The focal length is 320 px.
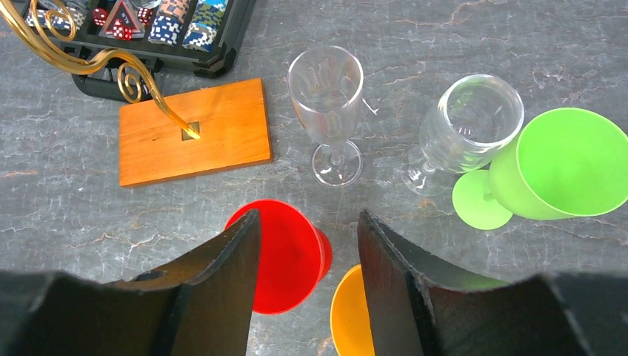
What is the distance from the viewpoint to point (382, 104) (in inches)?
17.24

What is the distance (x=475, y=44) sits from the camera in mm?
444

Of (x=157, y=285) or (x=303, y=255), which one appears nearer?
(x=157, y=285)

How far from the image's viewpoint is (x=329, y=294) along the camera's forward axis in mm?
388

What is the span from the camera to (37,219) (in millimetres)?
453

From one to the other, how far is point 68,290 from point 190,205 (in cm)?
42.1

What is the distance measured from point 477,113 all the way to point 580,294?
260 mm

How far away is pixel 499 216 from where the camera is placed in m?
0.39

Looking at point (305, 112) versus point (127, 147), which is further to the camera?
point (127, 147)

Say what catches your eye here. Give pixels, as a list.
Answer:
- yellow glass [352,311]
- green glass [566,163]
- red glass [285,252]

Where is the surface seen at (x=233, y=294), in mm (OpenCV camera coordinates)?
(-24, 35, 96)

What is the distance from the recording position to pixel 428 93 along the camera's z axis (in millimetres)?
434

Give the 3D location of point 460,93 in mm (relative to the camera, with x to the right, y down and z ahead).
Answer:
(117, -68, 251)

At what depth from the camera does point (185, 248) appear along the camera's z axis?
16.56 inches

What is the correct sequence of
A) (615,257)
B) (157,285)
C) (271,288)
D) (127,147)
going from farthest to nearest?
(127,147), (615,257), (271,288), (157,285)

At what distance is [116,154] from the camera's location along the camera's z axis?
1.521ft

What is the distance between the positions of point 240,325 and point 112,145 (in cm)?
46.3

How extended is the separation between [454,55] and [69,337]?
1.648 feet
